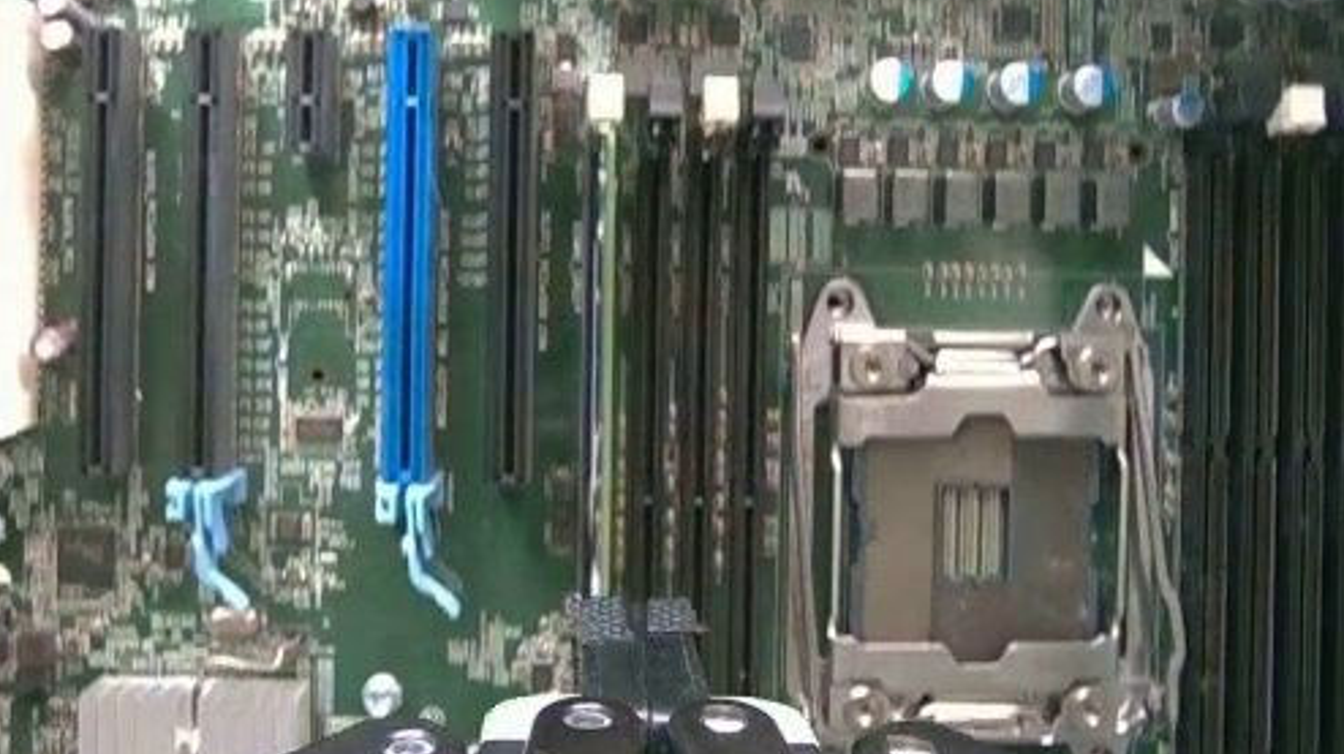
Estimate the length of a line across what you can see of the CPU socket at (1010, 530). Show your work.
Actual size ≈ 7.7 cm
Opposite edges: (789, 526), (1159, 534)
Size in pixels = √((1159 − 789)² + (534 − 526)²) = 370 px
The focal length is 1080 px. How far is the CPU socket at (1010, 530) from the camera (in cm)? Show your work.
Distance from the camera = focal length × actual size / size in pixels = 1080 × 7.7 / 370 = 22.5 cm
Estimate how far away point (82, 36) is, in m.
0.213
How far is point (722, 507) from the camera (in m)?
0.219
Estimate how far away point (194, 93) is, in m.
0.210
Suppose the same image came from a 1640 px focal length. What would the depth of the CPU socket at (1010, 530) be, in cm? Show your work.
Distance from the camera = focal length × actual size / size in pixels = 1640 × 7.7 / 370 = 34.1 cm
